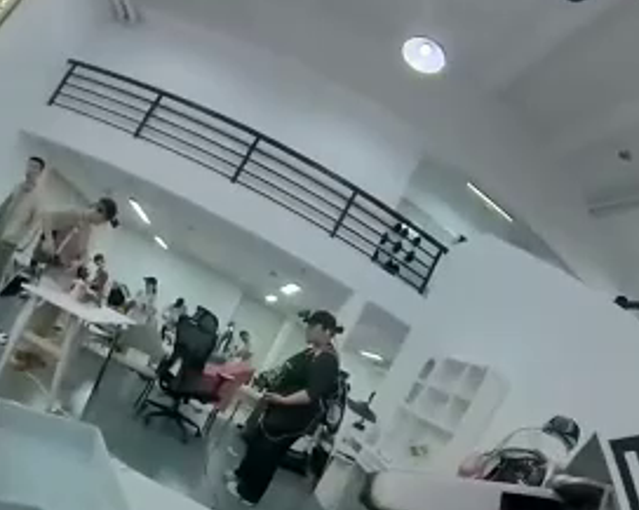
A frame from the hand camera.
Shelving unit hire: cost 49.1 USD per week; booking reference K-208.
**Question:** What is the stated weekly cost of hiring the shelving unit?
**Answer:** 49.1 USD

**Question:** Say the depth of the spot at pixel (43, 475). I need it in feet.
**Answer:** 0.9 ft

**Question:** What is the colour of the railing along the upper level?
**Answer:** Black

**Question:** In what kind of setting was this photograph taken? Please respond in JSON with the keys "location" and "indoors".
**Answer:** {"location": "open workspace with an upper level", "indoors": true}

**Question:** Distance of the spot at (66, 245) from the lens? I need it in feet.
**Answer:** 8.0 ft

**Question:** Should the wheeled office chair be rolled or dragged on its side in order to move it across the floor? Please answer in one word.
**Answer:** Rolled

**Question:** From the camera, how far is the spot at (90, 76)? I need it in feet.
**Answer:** 14.7 ft

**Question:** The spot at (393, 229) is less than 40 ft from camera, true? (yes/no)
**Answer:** Yes

